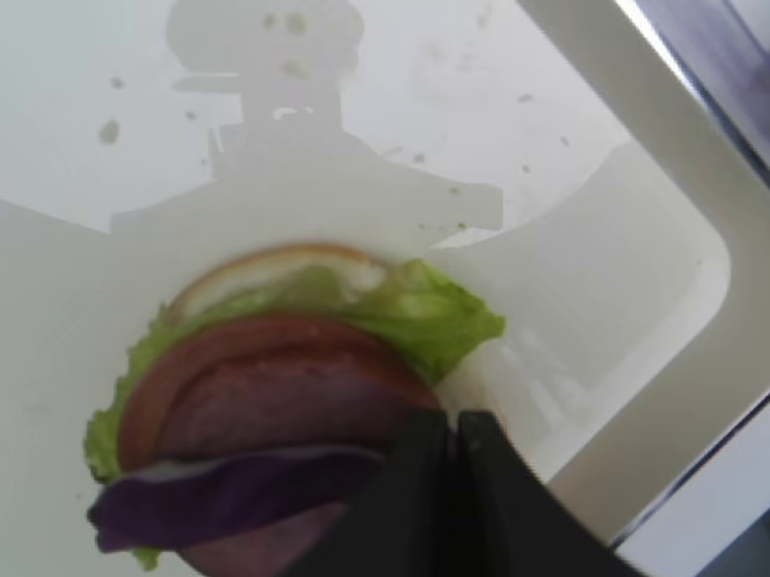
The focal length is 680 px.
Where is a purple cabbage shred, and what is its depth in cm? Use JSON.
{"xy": [225, 495], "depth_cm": 12.5}
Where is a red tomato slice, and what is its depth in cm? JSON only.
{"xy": [147, 405], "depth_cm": 13.6}
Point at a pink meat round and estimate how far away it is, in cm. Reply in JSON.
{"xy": [281, 398], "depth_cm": 12.9}
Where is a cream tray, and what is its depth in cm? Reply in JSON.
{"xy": [629, 322], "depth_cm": 18.3}
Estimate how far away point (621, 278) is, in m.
0.177
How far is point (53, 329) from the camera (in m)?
0.151
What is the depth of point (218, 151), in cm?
14.6
